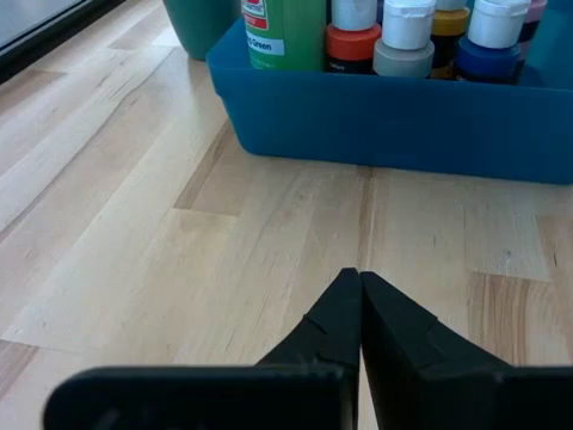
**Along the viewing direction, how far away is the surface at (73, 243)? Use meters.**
0.238 meters.

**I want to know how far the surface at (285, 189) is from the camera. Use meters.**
The surface at (285, 189) sits about 0.253 meters away.

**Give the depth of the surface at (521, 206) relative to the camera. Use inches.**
8.8 inches or so.

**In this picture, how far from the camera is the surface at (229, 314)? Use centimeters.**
The depth is 19.5 centimeters.

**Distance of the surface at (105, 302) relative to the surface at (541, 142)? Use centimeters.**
Around 25.5 centimeters.

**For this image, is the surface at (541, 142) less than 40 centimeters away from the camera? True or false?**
true

